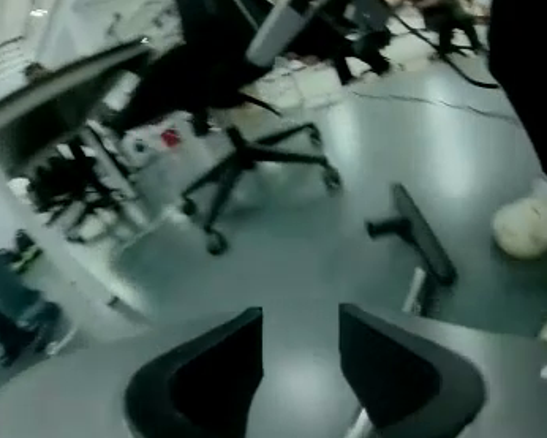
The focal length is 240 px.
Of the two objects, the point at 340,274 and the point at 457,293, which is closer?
the point at 457,293

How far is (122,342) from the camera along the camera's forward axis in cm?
57.2

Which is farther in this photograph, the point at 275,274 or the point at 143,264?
the point at 143,264

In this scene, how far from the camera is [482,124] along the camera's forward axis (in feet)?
1.72

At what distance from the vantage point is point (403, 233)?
414 mm

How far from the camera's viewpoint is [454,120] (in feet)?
1.97

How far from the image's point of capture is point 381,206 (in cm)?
51.6

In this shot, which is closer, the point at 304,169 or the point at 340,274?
the point at 340,274

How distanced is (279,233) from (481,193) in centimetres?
48.3

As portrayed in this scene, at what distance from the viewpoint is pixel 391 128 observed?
74.5 centimetres

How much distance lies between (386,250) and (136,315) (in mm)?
682

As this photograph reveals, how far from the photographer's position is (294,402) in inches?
12.22

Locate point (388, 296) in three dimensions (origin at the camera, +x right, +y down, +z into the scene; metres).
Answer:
(0.187, 0.132, 0.364)

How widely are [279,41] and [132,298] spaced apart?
2.687 feet

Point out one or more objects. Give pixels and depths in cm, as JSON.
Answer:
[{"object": "nozzle", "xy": [418, 245], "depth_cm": 38.5}]

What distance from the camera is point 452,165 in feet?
1.60

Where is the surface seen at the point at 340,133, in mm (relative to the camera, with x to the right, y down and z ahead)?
(268, -342, 894)

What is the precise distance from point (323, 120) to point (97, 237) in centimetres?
161.3
